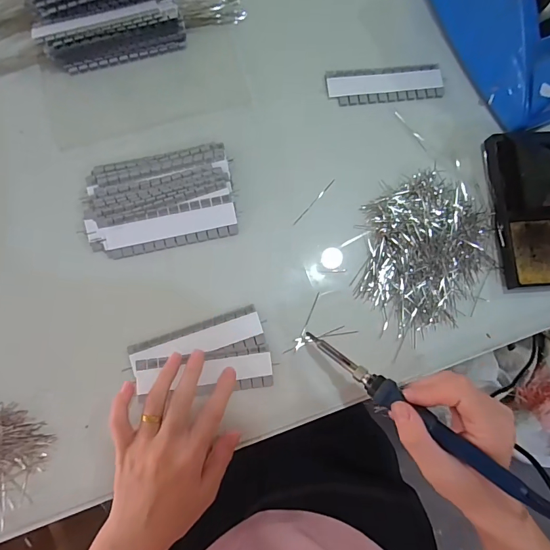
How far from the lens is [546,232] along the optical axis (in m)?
0.380

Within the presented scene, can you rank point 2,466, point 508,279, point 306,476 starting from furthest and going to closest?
point 306,476
point 508,279
point 2,466

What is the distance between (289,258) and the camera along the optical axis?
378 millimetres

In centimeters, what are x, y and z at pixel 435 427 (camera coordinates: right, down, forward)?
(12.0, 11.4, 28.2)

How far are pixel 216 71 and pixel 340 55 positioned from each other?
13.5 cm

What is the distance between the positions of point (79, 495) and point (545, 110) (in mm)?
568

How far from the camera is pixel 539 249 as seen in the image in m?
0.376

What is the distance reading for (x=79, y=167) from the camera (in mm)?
385

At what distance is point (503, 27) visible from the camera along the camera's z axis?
366mm

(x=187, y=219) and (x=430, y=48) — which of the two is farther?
(x=430, y=48)

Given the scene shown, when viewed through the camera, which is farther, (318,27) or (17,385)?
(318,27)

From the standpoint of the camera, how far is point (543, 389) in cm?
72.4

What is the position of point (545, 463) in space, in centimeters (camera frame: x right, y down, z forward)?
(79.6, 55.4, 111.3)

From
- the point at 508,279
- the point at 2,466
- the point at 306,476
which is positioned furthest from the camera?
the point at 306,476

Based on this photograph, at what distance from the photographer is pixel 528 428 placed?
0.687 metres

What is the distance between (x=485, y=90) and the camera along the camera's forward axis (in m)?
0.405

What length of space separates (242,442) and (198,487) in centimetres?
5.1

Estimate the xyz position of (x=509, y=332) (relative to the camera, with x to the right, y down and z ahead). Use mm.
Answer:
(234, 57, 376)

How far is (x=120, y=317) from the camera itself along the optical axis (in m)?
0.367

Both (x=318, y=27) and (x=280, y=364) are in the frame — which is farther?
(x=318, y=27)

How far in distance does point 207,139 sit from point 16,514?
1.269ft

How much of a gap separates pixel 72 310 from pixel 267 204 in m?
0.218

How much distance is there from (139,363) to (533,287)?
0.397m
